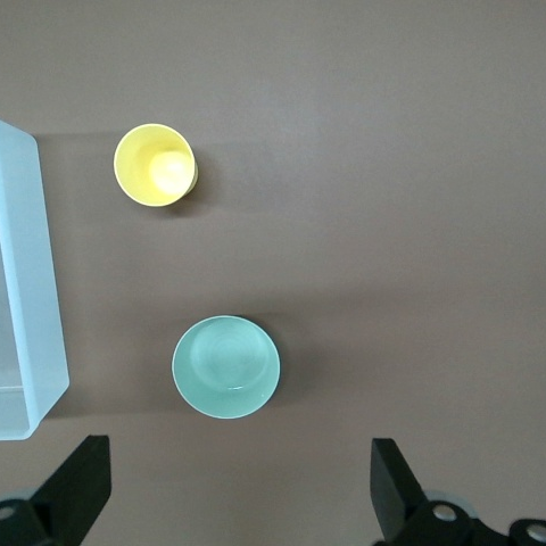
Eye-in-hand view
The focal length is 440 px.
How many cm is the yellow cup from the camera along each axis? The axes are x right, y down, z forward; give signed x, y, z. (-12.9, -12.6, 49.3)
